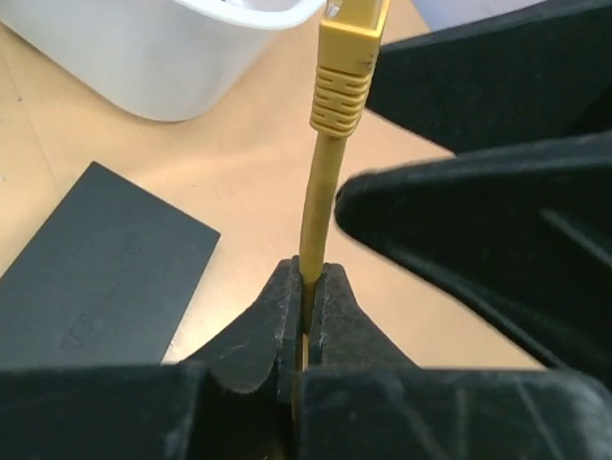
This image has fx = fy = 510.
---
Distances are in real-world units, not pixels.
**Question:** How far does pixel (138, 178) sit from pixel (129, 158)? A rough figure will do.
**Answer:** 17 millimeters.

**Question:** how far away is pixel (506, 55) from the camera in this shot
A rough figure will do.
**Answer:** 121 millimeters.

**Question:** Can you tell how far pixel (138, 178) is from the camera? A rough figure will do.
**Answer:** 383 millimeters.

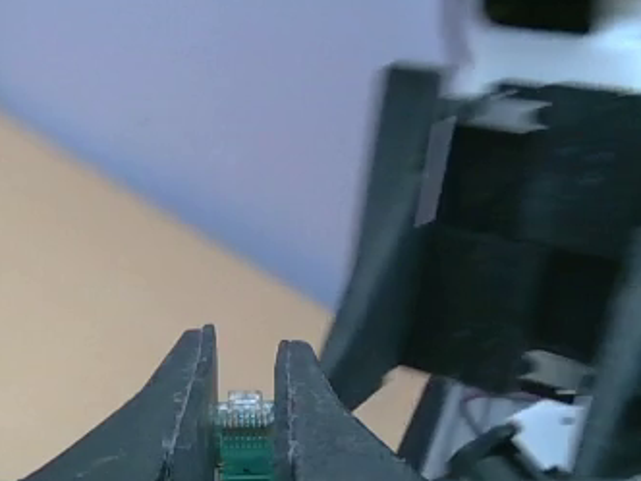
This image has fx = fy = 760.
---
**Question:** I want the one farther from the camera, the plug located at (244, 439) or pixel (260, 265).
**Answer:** Pixel (260, 265).

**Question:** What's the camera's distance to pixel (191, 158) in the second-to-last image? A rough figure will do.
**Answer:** 416 millimeters.

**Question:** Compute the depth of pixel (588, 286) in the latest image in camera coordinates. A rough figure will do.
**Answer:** 237 millimeters.

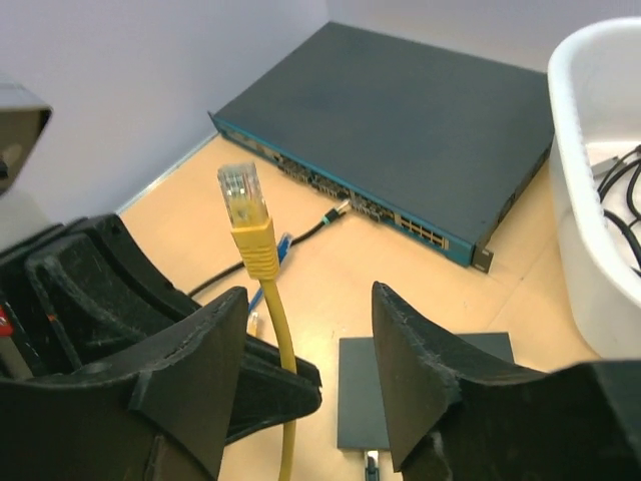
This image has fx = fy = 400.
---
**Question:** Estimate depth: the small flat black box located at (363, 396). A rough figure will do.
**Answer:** 355 millimeters.

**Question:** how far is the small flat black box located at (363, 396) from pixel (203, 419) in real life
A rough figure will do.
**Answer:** 289 millimeters.

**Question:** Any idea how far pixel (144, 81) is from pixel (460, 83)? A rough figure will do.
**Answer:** 460 millimeters.

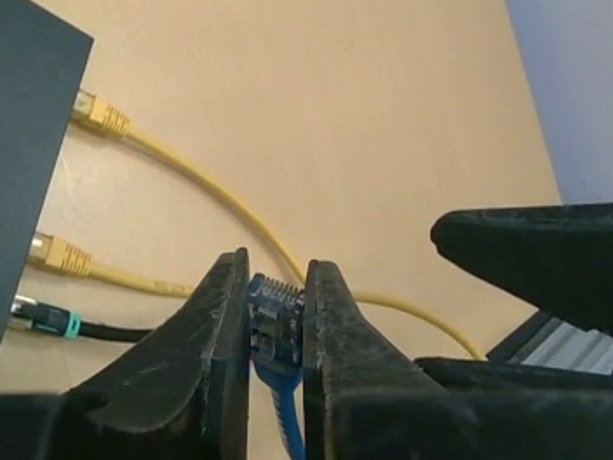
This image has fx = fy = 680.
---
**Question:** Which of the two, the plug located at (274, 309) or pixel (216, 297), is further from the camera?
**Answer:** The plug located at (274, 309).

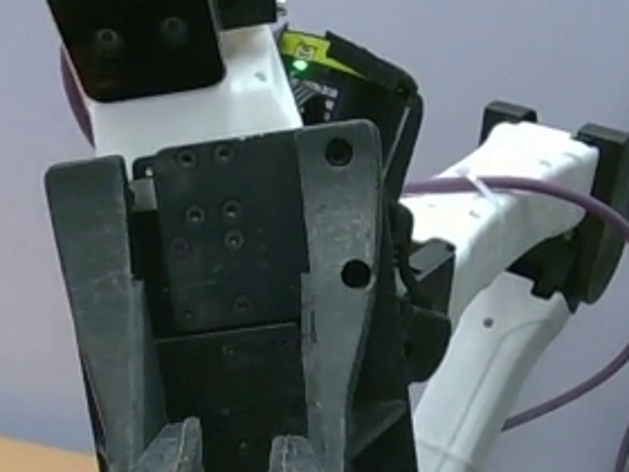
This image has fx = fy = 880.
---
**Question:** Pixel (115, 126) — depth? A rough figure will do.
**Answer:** 244 millimeters.

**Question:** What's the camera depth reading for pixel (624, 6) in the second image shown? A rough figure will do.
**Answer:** 236 millimeters.

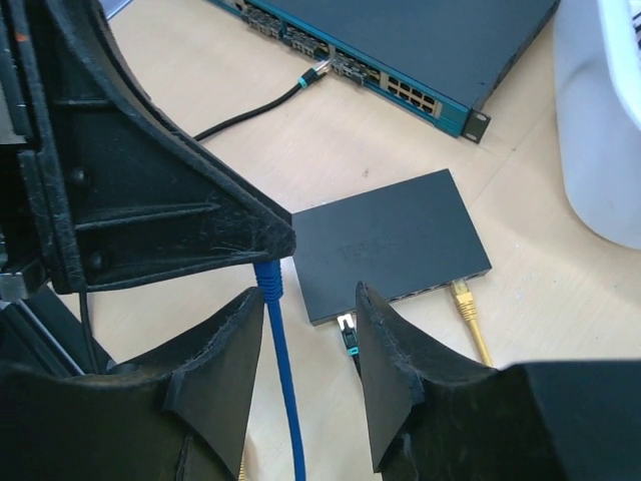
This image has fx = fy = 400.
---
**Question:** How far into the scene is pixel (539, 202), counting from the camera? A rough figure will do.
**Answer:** 362 millimeters.

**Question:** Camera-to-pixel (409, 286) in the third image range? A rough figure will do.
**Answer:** 432 millimeters.

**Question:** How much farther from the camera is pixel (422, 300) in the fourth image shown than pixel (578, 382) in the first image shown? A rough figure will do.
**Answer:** 485 millimeters.

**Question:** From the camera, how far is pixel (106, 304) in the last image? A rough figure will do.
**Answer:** 372 millimeters.

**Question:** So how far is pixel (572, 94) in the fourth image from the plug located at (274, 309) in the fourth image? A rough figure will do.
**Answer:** 684 millimeters.

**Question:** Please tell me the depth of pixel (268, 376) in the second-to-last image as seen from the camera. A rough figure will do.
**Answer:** 227 millimeters.

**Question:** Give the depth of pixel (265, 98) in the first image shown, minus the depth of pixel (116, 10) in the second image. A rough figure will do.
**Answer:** -389 millimeters.

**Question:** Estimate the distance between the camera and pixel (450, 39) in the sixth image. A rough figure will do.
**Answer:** 384 millimeters.

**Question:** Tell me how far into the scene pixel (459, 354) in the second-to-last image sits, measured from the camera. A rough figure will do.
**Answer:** 564 millimeters.

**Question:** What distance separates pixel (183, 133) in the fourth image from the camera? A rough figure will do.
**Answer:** 375 millimeters.

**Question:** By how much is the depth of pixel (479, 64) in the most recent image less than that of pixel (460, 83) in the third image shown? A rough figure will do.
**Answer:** 164 millimeters.

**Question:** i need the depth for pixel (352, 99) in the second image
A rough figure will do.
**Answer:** 832 millimeters.

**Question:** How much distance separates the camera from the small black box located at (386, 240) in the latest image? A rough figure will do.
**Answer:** 340 millimeters.

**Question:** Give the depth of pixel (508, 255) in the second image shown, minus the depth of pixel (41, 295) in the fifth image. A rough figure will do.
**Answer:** -618 millimeters.

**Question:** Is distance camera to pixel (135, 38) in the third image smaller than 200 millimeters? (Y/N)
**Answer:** N.

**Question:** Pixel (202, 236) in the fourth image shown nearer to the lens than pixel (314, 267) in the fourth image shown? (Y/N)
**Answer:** N.

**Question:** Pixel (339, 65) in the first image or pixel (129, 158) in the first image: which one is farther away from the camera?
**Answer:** Pixel (129, 158) in the first image.

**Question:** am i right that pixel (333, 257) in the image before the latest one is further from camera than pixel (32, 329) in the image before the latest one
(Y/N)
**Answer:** N.

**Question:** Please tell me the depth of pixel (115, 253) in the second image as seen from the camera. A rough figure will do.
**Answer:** 813 millimeters.

